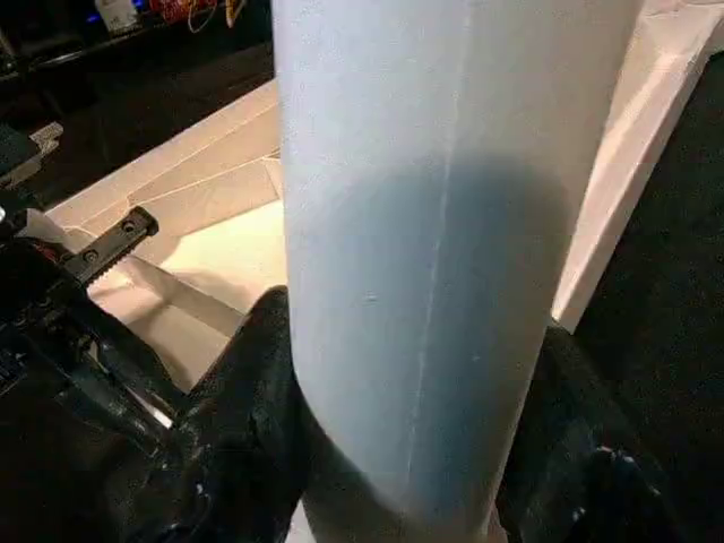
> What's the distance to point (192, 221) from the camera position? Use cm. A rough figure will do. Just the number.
40
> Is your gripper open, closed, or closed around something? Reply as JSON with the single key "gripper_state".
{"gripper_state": "closed around something"}
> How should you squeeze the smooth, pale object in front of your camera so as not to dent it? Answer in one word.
Gently
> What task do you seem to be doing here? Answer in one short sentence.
I seem to be moving a smooth, pale object into or out of a light-coloured open box.
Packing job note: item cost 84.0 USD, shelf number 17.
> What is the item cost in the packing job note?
84.0 USD
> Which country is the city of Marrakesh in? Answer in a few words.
Morocco
